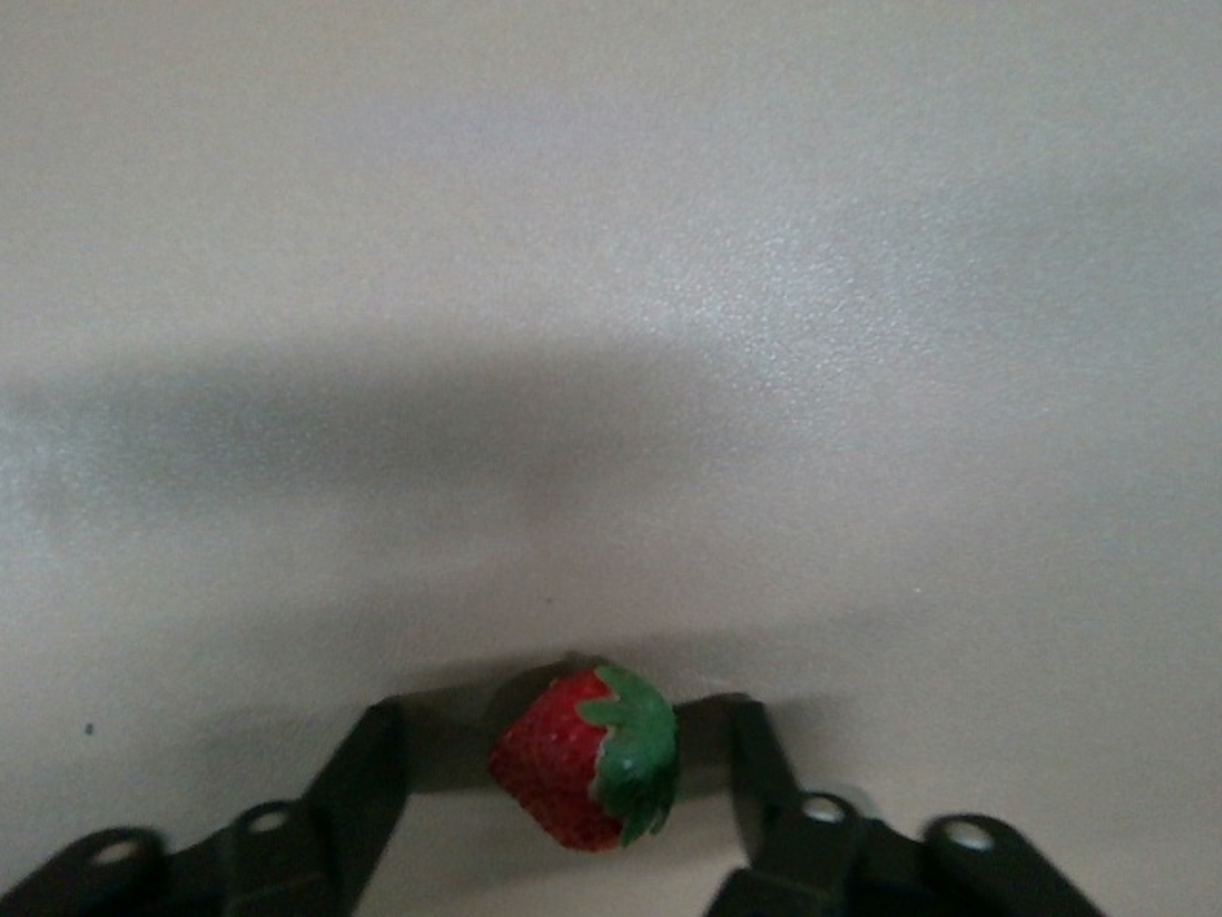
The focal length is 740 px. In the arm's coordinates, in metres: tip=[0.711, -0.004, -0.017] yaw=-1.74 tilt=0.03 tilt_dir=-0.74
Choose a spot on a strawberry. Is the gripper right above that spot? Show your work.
Strawberry: pixel (587, 759)
Going straight down, the gripper lands at: (567, 730)
Error right in the image ≈ 0.006 m
Error up in the image ≈ 0.009 m, after correcting for the viewing angle (in raw pixels, the point is below the landing spot)
Image right, in the arm's axes = (cos(yaw), sin(yaw)) = (cos(-1.74), sin(-1.74)) = (-0.168, -0.986)
Image up, in the arm's axes = (-sin(yaw), cos(yaw)) = (0.986, -0.168)
Move = error right · image right + error up · image up = 0.006 · (-0.168, -0.986) + 0.009 · (0.986, -0.168) = (0.008, -0.007) m
New position = tip + move = (0.711, -0.004) + (0.008, -0.007) = (0.719, -0.011) m
Distance to move = √(0.008² + (-0.007)²) = 0.011 m
Lined up (within 0.02 m)? 0.011 < 0.02, so yes
